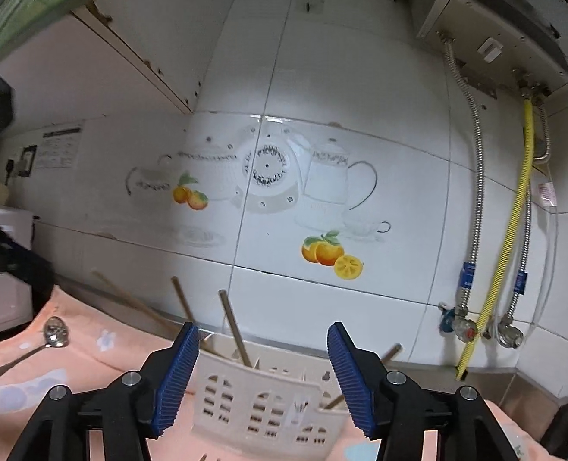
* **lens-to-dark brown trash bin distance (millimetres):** dark brown trash bin not visible
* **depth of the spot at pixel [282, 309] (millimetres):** 402
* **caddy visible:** yep
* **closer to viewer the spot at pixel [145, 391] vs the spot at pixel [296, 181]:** spot at pixel [145, 391]
